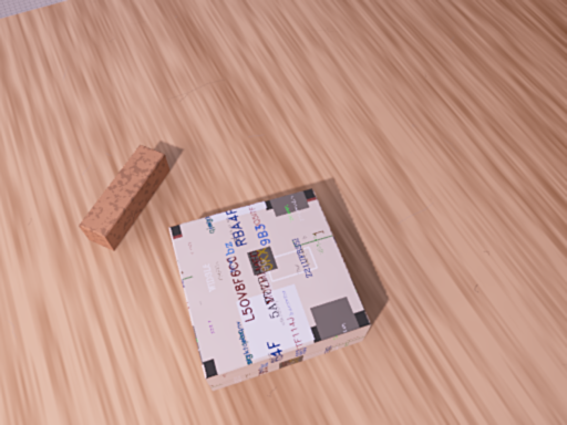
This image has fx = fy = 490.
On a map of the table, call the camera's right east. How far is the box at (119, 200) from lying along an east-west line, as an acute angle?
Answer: 66°.
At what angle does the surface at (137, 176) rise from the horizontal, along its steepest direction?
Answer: 1°.
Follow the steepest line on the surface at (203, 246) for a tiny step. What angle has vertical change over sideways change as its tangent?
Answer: 0°.
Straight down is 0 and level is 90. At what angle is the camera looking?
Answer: 30°.
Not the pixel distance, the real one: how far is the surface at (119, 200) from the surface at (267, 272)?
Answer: 115 mm.
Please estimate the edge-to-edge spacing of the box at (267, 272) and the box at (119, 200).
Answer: 39 mm.
